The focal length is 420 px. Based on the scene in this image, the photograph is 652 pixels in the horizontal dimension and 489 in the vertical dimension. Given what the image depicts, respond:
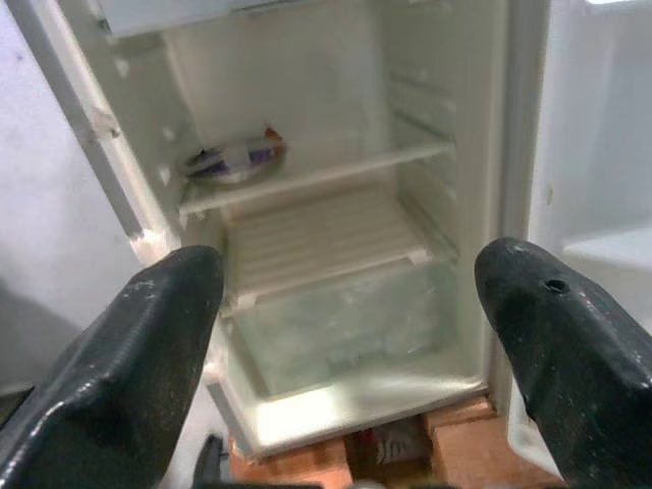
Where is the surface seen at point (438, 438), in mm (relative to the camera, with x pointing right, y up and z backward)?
(191, -334, -710)

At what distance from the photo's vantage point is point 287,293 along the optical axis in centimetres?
64.1

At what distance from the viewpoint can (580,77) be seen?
32.6 cm

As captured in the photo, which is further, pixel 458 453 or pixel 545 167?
pixel 458 453

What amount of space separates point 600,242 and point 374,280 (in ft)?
1.13

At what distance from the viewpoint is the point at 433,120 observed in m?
0.61

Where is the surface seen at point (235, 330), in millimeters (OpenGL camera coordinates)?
(-145, -136, -656)

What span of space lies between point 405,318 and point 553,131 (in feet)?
1.48

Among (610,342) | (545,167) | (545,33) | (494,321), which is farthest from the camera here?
(545,167)

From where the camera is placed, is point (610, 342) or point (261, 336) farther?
point (261, 336)

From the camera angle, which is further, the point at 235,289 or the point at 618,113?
the point at 235,289

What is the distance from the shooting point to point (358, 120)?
80.2cm

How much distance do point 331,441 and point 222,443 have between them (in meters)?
0.38

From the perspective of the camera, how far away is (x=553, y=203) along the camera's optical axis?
1.219 feet

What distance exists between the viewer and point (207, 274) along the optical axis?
0.09 m

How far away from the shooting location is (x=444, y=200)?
2.125 ft

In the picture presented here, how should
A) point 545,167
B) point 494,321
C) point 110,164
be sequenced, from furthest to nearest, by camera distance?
point 110,164 → point 545,167 → point 494,321

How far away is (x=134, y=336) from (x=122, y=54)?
0.51 m

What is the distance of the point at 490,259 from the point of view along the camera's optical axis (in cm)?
9.4

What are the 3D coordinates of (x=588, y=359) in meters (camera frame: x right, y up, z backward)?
(0.040, -0.018, -0.063)

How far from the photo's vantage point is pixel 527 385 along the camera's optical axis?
0.268 feet

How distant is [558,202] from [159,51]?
22.93 inches

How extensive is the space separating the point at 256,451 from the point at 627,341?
737 mm
